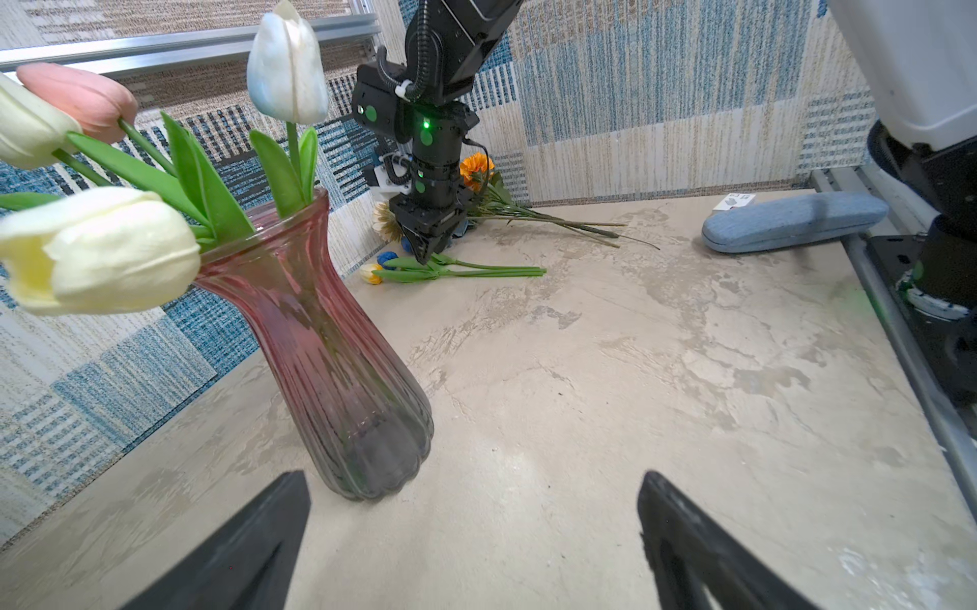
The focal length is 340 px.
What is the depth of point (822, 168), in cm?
49.6
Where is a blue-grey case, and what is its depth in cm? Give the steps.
Position in the image: (793, 221)
Edge pixels: (791, 196), (799, 245)
Size in the image = √((799 − 791)² + (245 − 196)²) = 50 px
Actual size ≈ 5.4 cm
Depth = focal length × actual size ÷ size in the image = 340 × 5.4 ÷ 50 = 36.7 cm
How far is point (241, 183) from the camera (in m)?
0.559
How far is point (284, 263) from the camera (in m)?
0.193
